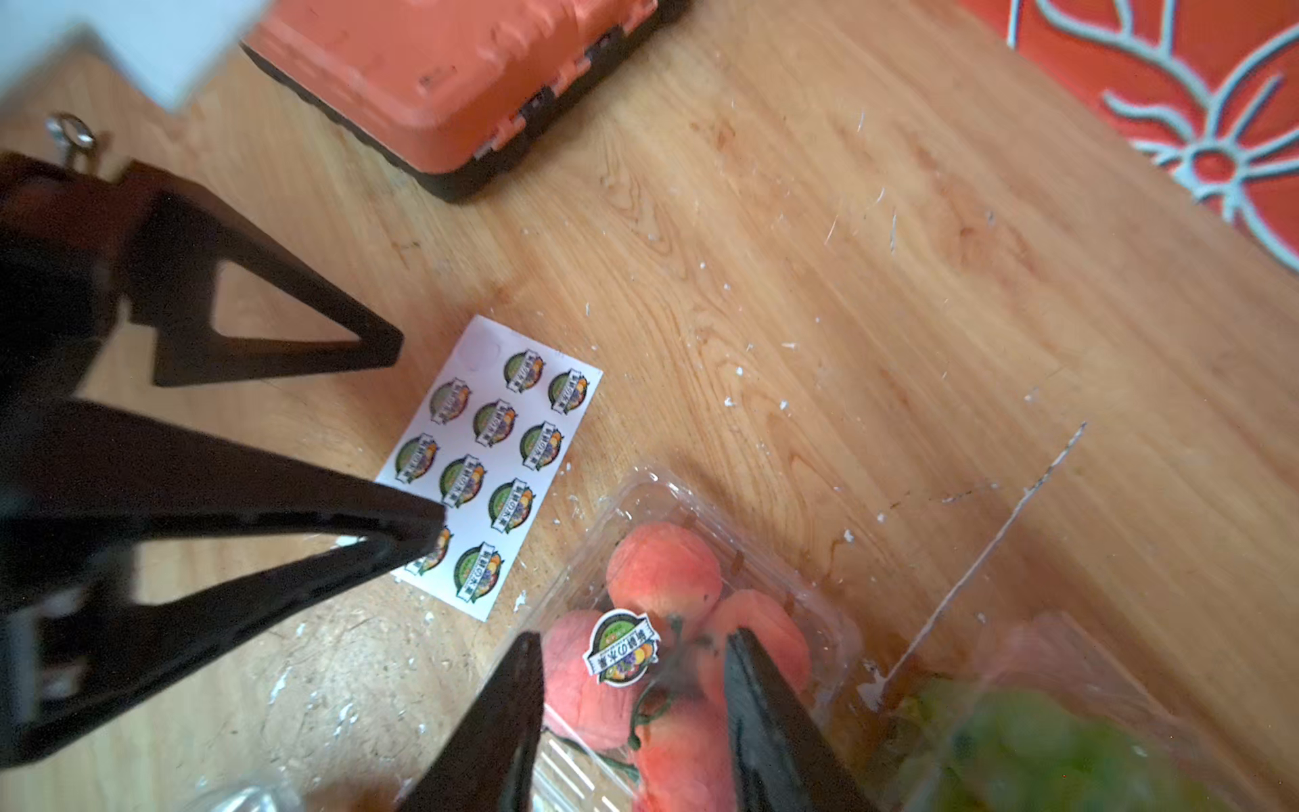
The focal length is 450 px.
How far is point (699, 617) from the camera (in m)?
0.16
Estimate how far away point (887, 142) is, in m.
0.31
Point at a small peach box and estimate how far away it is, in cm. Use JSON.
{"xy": [675, 584], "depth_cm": 16.6}
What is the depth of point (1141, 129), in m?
0.33
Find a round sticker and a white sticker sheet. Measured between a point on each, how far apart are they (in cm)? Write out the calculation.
Round sticker: at (623, 647), depth: about 15.8 cm
White sticker sheet: at (492, 457), depth: about 21.9 cm
Gap in the image plane: about 8.4 cm
Depth gap = 21.9 - 15.8 = 6.1 cm
Distance = sqrt(gap in the image plane^2 + depth gap^2) = sqrt(8.4^2 + 6.1^2) = 10.4 cm
